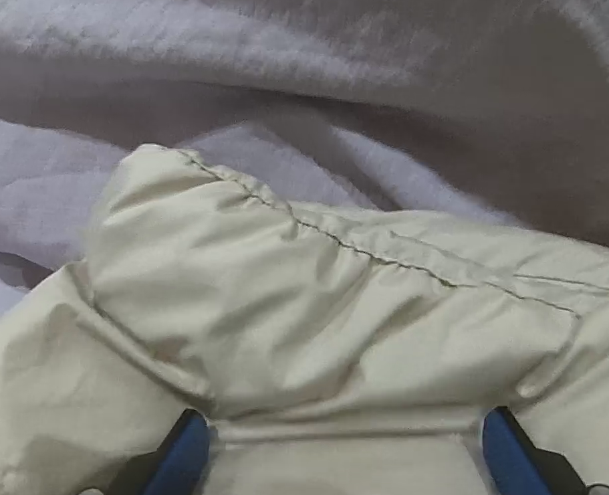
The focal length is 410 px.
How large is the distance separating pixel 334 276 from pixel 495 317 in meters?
0.05

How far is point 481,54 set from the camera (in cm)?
12.3

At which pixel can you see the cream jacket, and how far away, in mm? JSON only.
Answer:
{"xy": [349, 315], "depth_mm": 112}

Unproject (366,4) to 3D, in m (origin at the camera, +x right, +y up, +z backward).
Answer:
(0.019, 0.085, -0.122)

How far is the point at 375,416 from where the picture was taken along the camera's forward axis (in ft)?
0.36

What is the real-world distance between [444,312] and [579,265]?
2.50 inches

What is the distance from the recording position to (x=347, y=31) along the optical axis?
13.1 centimetres

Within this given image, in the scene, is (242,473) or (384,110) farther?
(384,110)

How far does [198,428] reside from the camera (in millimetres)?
107

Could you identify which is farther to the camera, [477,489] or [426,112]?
[426,112]

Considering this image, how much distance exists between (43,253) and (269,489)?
0.17 m

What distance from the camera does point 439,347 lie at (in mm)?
107

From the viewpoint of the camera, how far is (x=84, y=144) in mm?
184

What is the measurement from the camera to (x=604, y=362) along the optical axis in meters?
0.11

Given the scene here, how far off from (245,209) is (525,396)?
0.10 meters

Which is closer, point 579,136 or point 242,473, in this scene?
point 242,473

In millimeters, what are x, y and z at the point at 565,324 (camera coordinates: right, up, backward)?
(83, -22, -110)

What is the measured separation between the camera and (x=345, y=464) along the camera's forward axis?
106mm
